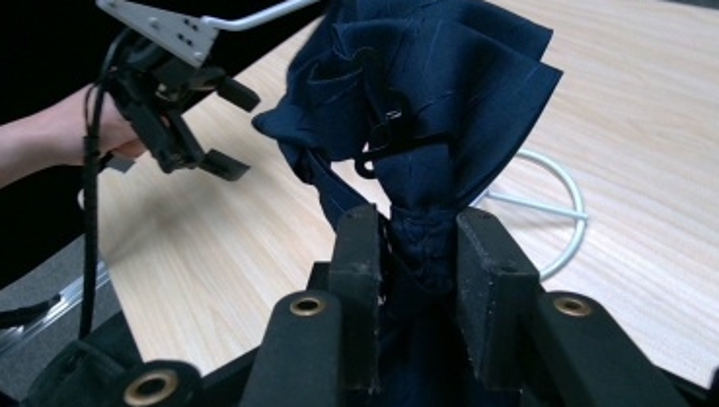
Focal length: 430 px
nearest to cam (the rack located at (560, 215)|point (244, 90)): the rack located at (560, 215)
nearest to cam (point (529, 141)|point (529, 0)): point (529, 141)
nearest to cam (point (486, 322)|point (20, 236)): point (486, 322)
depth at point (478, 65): 8.8 cm
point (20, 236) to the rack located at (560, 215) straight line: 152.9 cm
